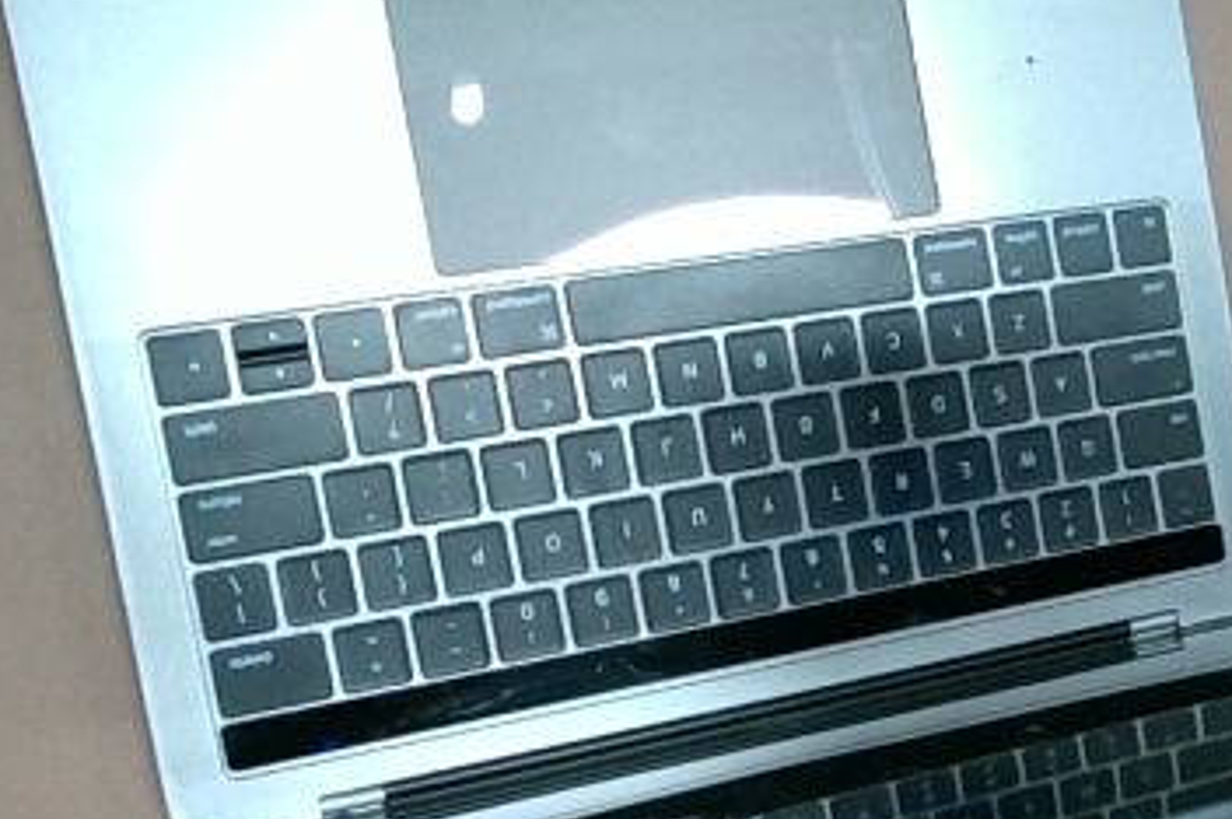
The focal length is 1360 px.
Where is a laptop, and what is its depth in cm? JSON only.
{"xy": [656, 341], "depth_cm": 34.1}
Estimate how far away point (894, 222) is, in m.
0.358
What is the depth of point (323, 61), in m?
0.320
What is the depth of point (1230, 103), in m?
0.388
